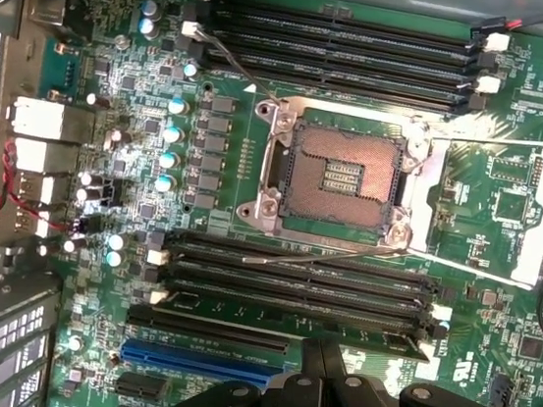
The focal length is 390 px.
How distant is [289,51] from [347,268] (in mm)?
119

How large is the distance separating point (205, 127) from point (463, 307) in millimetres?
172

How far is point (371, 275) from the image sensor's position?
0.206 meters

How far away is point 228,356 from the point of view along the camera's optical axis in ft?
0.726

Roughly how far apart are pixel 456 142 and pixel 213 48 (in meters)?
0.137

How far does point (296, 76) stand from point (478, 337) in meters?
0.175

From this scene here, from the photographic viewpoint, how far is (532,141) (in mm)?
199

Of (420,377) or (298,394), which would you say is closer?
(298,394)

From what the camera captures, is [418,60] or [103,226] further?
[103,226]

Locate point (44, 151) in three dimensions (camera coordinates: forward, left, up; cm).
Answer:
(19.0, 11.0, 2.5)

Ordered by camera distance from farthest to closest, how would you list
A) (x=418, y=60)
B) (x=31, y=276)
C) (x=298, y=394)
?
1. (x=31, y=276)
2. (x=418, y=60)
3. (x=298, y=394)

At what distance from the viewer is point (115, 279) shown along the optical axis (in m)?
0.222

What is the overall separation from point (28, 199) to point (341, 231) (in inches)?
6.56

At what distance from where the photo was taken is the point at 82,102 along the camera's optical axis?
21.5cm

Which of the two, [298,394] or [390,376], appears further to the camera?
[390,376]

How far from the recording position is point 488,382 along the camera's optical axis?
0.690 feet

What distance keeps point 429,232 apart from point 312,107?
0.090 metres

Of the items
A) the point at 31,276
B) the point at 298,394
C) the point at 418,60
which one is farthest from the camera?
the point at 31,276

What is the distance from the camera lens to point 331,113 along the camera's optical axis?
0.206 metres

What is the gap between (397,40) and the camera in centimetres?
19.8

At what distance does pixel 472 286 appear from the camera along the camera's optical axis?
0.207m

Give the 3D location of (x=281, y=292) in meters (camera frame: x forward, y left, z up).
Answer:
(0.211, -0.006, -0.049)

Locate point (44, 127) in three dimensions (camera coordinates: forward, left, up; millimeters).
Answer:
(187, 108, 37)
